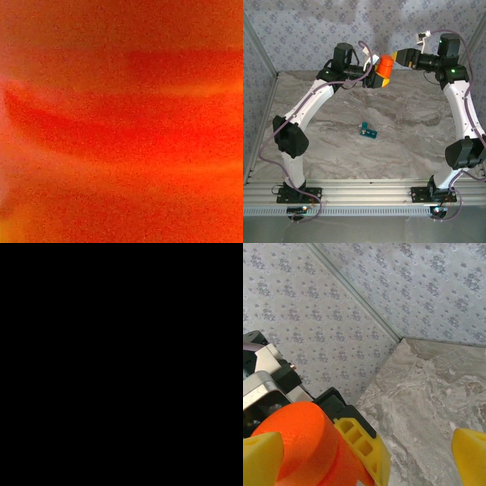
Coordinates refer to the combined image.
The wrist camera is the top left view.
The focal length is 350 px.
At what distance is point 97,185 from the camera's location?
0.049 m

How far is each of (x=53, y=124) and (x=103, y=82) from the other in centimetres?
1.1

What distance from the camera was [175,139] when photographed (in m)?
0.050

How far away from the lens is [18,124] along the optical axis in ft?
0.181

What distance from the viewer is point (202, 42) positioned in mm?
44

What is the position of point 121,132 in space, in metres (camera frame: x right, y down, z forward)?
(0.000, 0.001, 0.051)

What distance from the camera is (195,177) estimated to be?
0.047 meters

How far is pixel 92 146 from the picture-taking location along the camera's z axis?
0.051 m

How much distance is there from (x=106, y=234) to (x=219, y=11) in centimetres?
3.4

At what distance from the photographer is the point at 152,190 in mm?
48

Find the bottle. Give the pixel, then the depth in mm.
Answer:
[168,100], 49 mm

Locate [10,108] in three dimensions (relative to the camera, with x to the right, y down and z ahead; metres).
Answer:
(-0.017, -0.002, 0.057)

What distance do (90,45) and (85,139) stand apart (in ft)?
0.045

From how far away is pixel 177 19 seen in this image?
4.3 cm

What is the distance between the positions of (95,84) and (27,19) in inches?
0.49
